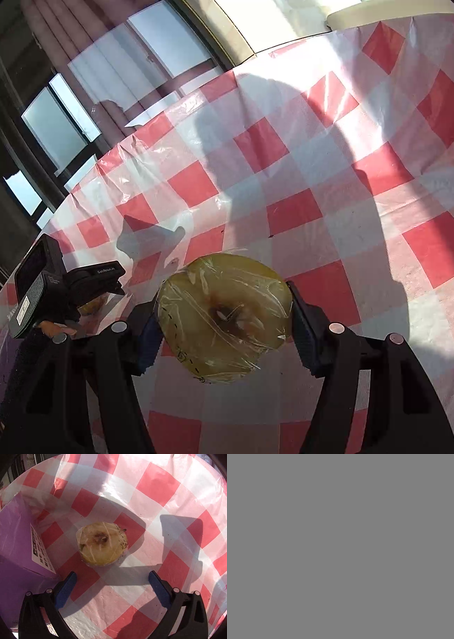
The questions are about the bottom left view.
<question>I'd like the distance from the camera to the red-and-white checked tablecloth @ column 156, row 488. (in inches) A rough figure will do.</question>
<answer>4 inches</answer>
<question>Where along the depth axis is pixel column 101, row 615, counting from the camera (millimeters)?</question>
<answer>90 millimeters</answer>
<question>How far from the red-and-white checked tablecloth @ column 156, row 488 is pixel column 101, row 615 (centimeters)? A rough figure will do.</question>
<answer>20 centimeters</answer>
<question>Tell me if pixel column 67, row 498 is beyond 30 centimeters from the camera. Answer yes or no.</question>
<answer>no</answer>
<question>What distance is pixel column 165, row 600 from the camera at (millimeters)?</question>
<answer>62 millimeters</answer>
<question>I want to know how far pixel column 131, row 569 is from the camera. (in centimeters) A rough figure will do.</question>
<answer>12 centimeters</answer>
